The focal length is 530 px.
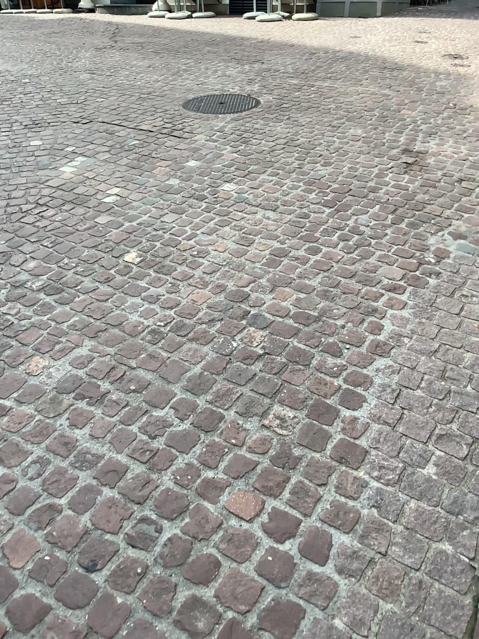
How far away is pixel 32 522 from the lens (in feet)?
4.90

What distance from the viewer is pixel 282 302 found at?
2350 millimetres

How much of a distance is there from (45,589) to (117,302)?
4.20 ft

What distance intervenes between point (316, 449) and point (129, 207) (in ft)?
6.75

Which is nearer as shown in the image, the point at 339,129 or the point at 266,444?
the point at 266,444

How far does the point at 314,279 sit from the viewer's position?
2490mm

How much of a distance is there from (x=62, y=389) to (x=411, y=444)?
48.2 inches

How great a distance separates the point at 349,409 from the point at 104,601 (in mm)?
954

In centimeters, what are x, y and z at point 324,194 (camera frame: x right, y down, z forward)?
(53, -72, 325)

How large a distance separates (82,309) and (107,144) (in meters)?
2.26

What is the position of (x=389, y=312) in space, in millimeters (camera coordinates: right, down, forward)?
(647, -2, 2279)

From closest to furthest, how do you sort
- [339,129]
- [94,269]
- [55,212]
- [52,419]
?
[52,419], [94,269], [55,212], [339,129]

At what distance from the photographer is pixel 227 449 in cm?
169

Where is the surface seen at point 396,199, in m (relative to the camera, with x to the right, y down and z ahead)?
(0.95, -0.67, 3.17)

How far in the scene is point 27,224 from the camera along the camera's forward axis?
120 inches

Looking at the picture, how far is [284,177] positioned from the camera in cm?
350

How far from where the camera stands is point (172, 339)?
7.07 ft

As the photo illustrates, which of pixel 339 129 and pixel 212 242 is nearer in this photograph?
pixel 212 242

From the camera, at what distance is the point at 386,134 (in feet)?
13.6

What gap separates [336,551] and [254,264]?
4.90 ft

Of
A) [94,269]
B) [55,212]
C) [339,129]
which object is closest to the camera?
[94,269]

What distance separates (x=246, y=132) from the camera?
14.1 feet

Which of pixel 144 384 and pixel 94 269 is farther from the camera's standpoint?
pixel 94 269
